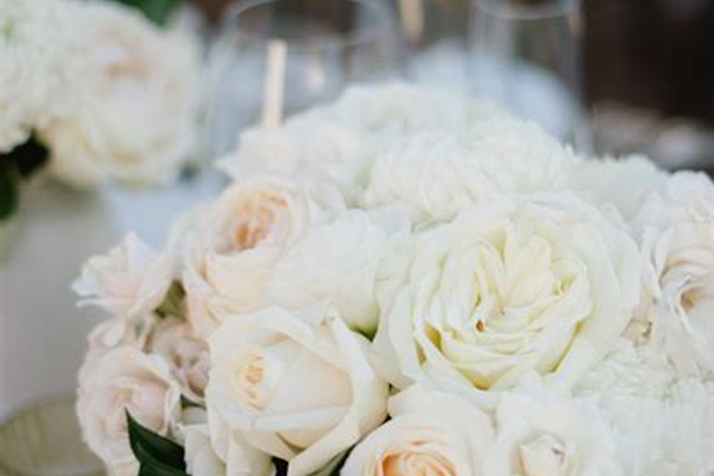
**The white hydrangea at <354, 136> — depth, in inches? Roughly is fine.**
39

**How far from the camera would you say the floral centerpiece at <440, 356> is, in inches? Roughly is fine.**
34

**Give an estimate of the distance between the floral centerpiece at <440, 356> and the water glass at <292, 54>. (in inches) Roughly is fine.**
13

